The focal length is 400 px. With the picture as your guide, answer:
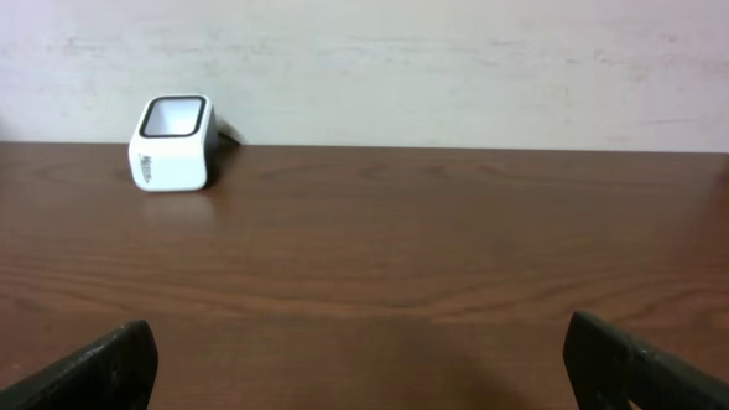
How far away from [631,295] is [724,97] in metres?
0.408

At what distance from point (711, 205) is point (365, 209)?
0.401m

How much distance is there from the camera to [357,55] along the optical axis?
0.527m

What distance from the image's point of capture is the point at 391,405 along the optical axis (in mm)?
251

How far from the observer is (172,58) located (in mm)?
529

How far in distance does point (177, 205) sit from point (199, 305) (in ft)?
0.568

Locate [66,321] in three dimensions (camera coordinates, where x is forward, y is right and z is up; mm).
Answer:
(302, -232, -91)

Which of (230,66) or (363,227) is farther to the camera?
(230,66)

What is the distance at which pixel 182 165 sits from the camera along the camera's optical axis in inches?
17.78

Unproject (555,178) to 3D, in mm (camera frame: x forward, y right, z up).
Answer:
(521, 244, 33)

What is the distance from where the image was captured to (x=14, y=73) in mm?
540

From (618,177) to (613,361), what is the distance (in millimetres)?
532

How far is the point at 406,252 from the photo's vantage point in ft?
1.267

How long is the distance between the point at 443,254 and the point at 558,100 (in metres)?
0.324

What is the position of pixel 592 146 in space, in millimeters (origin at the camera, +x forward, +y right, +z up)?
(597, 334, 85)

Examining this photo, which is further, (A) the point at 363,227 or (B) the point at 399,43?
(B) the point at 399,43

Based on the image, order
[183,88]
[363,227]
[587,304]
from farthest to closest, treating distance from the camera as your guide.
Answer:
[183,88] > [363,227] > [587,304]

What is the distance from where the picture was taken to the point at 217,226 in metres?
0.418

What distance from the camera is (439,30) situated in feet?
1.680

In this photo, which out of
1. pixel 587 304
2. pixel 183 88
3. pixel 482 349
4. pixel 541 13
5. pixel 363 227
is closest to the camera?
pixel 482 349

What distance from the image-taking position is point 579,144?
0.594 metres

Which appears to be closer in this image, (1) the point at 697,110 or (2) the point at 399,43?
(2) the point at 399,43

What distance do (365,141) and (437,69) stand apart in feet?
0.459
